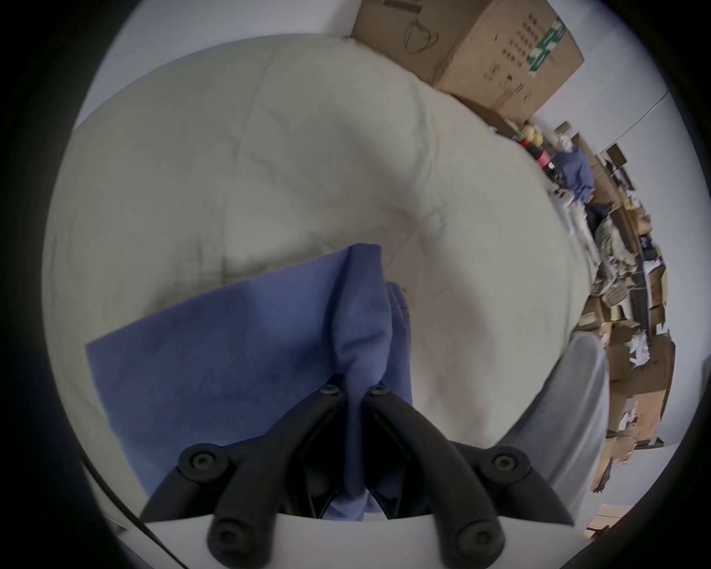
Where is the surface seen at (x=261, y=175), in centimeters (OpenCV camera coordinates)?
(-8.4, -9.8, 15.8)

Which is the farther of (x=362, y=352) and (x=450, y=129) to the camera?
(x=450, y=129)

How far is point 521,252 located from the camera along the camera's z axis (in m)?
0.224

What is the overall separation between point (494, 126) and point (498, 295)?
1.634ft

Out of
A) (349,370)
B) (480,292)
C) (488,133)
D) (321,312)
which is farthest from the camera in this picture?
(488,133)

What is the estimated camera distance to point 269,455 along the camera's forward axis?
0.045 m

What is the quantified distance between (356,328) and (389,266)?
6.6cm

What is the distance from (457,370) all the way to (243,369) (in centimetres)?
16.4

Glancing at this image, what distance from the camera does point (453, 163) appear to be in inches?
9.15

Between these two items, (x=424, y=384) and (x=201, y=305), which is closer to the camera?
(x=201, y=305)

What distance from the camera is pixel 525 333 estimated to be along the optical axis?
0.189m

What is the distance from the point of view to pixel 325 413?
0.072 metres

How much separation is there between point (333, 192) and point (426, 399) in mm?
188

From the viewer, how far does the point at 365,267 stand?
13.4 centimetres

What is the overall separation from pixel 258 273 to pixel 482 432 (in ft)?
0.803

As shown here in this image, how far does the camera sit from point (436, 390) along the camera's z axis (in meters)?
0.147

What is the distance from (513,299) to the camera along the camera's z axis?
0.642 ft

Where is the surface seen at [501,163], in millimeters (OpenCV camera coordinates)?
(268, -224, 284)

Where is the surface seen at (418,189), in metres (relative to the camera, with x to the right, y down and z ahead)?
(0.065, -0.100, 0.198)

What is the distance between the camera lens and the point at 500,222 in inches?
8.88

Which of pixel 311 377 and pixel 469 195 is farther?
pixel 469 195

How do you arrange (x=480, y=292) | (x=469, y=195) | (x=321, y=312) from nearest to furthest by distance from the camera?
(x=321, y=312) → (x=480, y=292) → (x=469, y=195)

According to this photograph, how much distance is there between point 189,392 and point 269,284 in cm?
9.6
